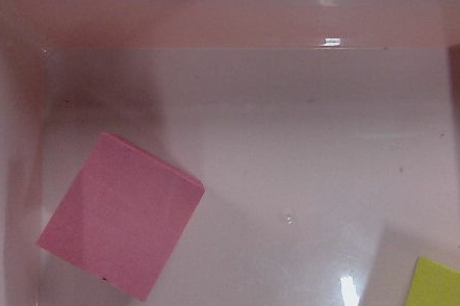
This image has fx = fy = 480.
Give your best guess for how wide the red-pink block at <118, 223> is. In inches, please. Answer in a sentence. To grasp the red-pink block at <118, 223>, the gripper must open about 2.3 in.
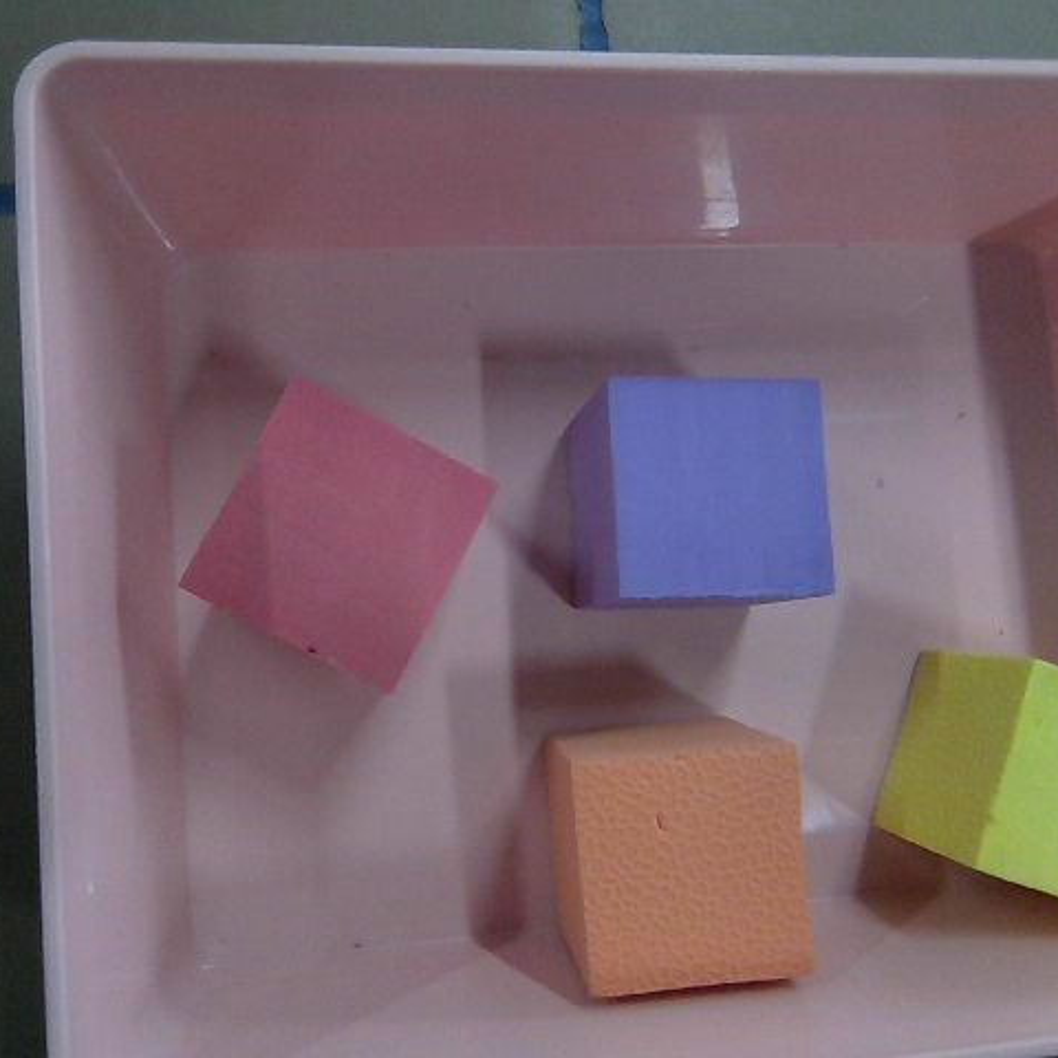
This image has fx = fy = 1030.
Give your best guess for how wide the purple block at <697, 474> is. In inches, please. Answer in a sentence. To grasp the purple block at <697, 474>, the gripper must open about 2.9 in.
